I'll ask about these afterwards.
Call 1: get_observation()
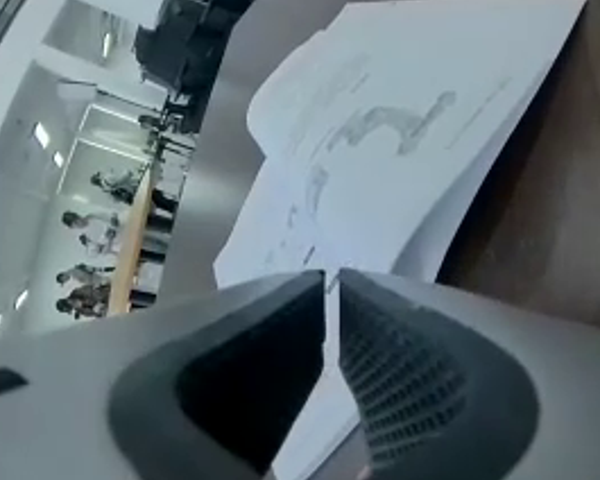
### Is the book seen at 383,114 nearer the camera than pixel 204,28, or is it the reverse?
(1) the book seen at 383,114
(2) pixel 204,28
1

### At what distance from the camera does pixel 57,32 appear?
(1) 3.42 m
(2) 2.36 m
1

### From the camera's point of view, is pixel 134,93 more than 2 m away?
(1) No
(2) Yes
2

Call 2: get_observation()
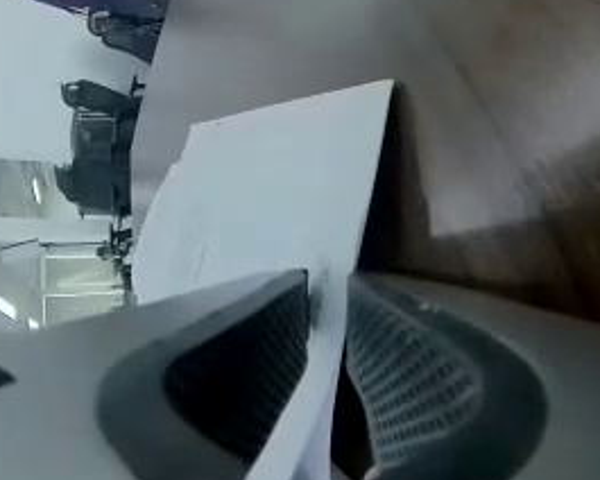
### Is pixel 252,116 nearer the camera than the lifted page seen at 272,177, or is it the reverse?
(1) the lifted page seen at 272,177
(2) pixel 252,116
1

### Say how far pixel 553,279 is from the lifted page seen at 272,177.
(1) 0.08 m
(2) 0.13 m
2

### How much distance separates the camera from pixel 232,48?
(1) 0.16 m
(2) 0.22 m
2

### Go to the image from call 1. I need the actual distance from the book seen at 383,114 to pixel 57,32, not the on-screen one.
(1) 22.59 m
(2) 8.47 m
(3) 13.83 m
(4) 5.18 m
4

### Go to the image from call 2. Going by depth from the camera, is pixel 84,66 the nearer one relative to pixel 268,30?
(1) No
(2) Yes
1

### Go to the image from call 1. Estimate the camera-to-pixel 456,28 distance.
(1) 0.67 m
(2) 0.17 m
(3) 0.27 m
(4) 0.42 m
2

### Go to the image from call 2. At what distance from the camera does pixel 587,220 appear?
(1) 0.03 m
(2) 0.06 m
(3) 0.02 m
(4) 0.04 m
2

